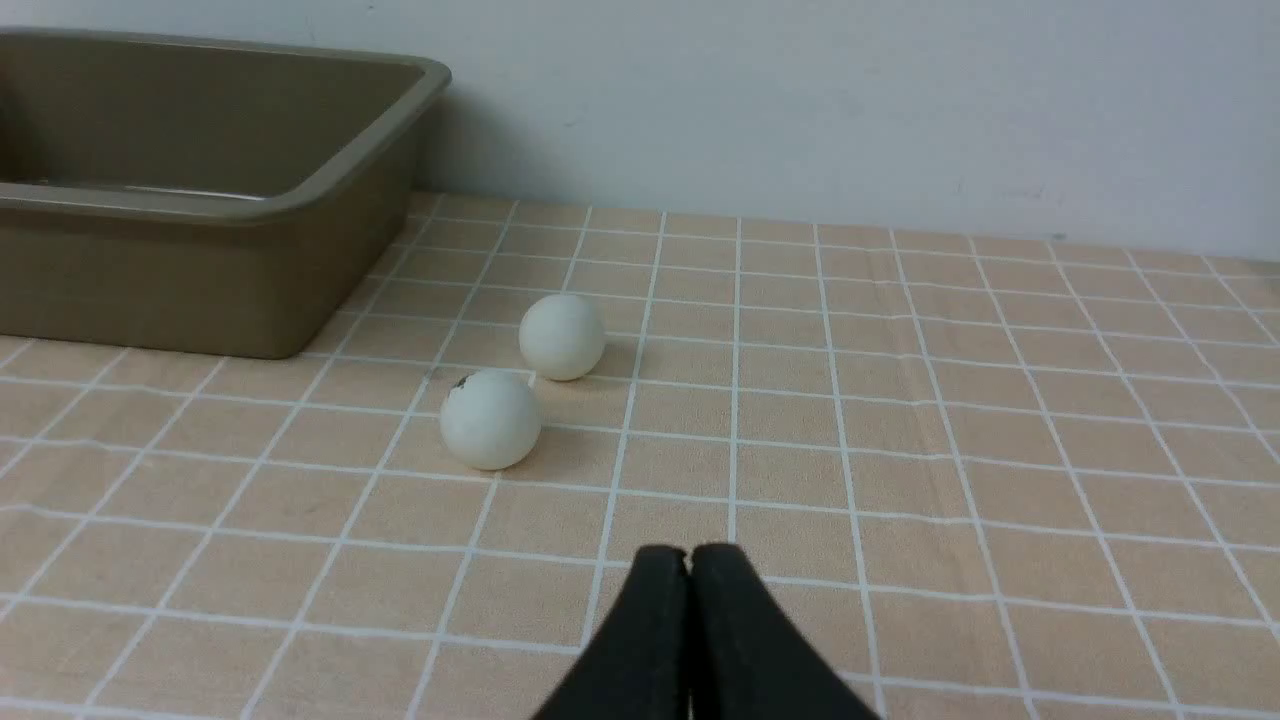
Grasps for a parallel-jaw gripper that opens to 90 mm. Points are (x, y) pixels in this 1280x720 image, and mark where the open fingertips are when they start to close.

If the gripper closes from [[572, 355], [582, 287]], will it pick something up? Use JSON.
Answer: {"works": false, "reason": "finger_hits_object"}

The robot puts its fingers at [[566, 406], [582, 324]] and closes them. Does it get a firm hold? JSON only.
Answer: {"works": true}

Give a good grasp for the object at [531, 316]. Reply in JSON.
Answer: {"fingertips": [[498, 399], [618, 328]]}

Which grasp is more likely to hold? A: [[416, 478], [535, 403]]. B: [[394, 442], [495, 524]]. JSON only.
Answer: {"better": "A", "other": "slips"}

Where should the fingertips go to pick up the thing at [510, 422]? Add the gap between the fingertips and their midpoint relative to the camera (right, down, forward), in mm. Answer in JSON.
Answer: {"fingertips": [[414, 454], [568, 441]], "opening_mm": 62, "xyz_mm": [-68, 29, 370]}

